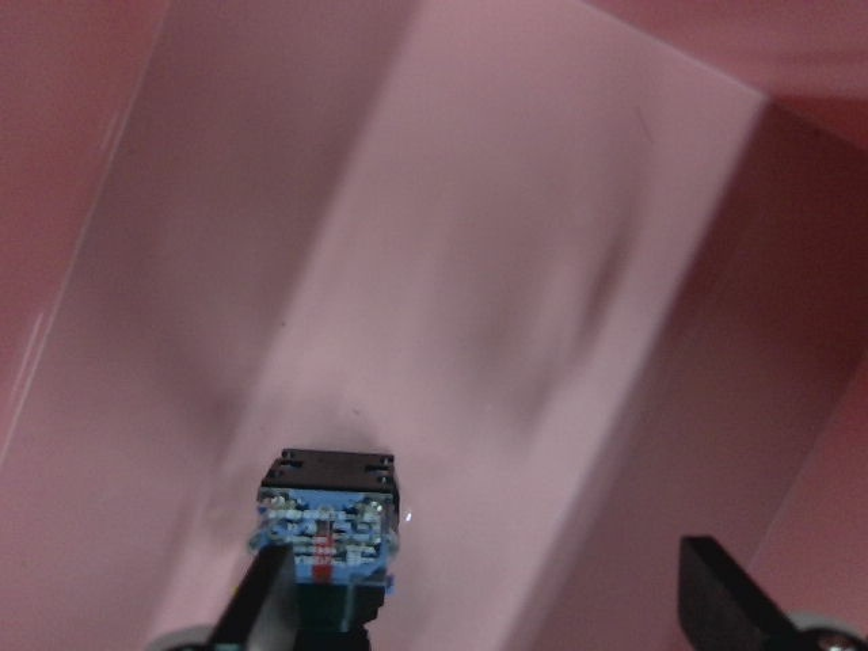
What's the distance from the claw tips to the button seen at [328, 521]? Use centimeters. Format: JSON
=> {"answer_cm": 4.0}
